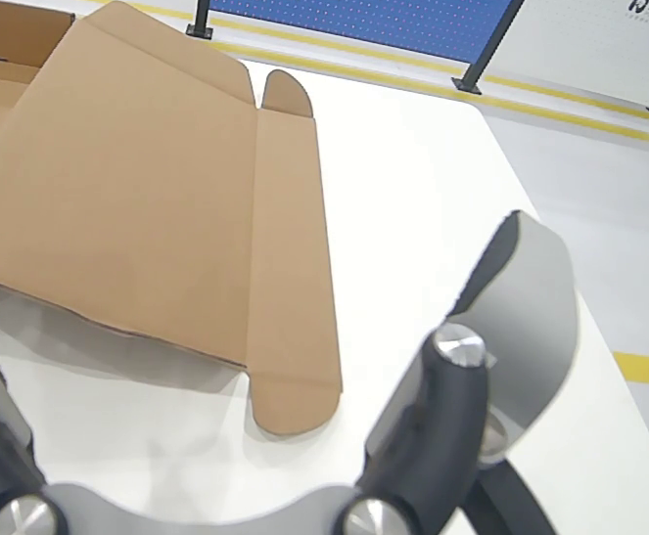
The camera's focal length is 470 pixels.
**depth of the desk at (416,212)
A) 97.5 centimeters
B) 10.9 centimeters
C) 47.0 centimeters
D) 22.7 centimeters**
C) 47.0 centimeters

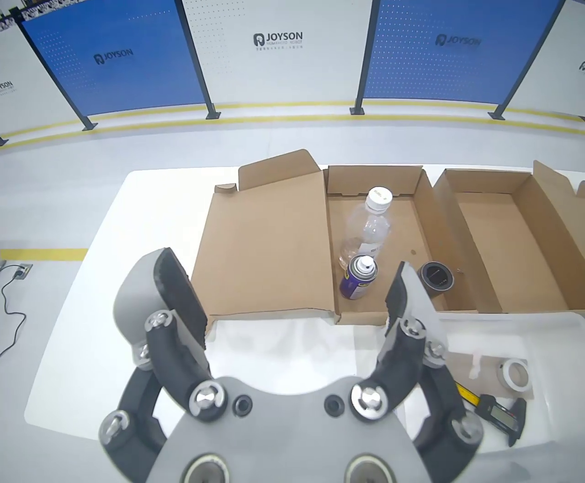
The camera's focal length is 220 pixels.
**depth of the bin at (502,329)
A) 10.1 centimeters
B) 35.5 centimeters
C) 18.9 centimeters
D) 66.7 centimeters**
B) 35.5 centimeters

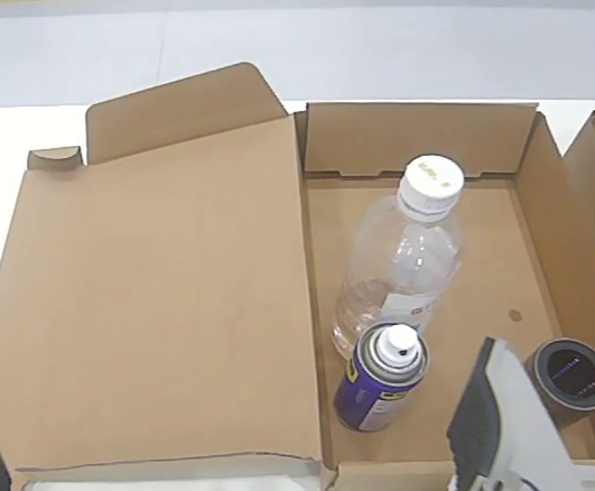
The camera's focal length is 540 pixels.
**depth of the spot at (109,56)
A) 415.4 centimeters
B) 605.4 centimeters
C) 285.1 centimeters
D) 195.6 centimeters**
D) 195.6 centimeters

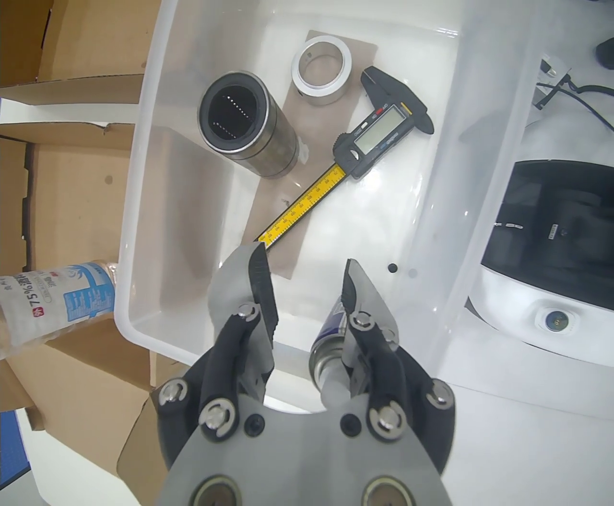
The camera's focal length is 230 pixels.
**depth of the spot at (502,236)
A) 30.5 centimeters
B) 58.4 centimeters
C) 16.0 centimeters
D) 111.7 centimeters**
B) 58.4 centimeters

